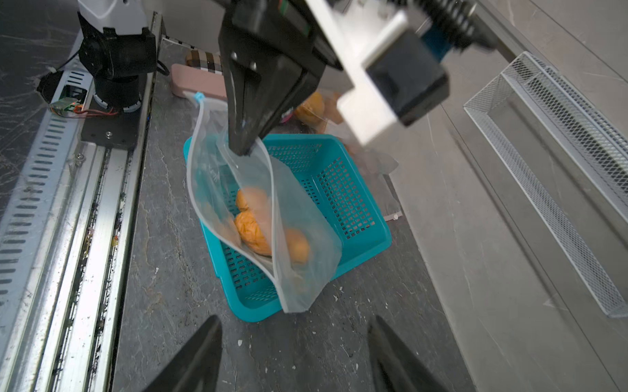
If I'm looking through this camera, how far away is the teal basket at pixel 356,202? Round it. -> around 20in
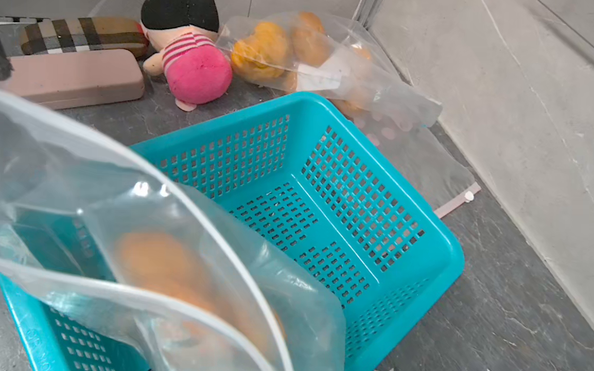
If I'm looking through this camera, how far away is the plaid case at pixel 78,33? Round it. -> around 19in
